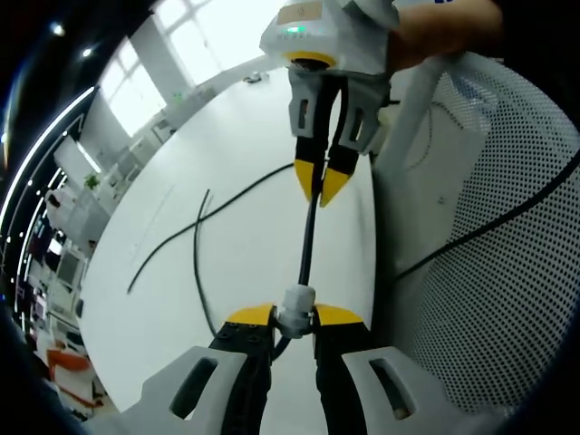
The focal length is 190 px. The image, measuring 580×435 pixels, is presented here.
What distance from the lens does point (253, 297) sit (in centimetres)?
23.9

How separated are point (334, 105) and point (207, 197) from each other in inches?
17.41

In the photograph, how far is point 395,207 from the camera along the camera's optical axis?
243 millimetres

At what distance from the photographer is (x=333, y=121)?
0.436 meters

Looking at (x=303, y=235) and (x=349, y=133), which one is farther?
(x=303, y=235)

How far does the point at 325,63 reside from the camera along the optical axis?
0.078m

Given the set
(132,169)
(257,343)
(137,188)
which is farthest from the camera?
(132,169)

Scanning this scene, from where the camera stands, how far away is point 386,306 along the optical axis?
7.31 inches

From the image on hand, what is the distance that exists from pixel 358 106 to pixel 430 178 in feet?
0.507

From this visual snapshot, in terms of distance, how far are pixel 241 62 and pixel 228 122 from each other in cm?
186.3

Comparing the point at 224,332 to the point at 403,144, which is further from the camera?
the point at 403,144

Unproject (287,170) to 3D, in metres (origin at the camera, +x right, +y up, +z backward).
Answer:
(-0.009, 0.095, -0.369)

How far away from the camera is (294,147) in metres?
0.414

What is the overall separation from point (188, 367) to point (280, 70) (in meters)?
1.732

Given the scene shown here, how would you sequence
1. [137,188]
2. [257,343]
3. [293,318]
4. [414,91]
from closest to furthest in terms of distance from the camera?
1. [257,343]
2. [293,318]
3. [414,91]
4. [137,188]

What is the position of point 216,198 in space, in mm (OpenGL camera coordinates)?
(-167, 46, -396)

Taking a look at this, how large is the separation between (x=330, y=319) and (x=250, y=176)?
14.17 inches

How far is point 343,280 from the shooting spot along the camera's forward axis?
21.7 cm

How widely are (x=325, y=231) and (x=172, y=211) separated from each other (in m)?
0.400

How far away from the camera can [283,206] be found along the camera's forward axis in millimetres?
318

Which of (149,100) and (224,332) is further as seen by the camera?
(149,100)

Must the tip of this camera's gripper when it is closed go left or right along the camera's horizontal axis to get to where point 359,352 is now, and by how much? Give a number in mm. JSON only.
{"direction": "right", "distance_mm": 22}

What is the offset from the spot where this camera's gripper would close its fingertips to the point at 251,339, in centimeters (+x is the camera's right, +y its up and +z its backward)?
(-2.1, 0.6, 4.5)

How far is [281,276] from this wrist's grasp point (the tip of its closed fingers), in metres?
0.133

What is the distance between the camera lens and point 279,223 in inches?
11.77

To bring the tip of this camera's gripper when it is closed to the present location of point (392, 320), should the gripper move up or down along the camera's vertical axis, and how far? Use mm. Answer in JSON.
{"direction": "down", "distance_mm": 54}

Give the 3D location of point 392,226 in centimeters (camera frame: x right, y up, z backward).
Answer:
(13.8, -1.0, -23.7)
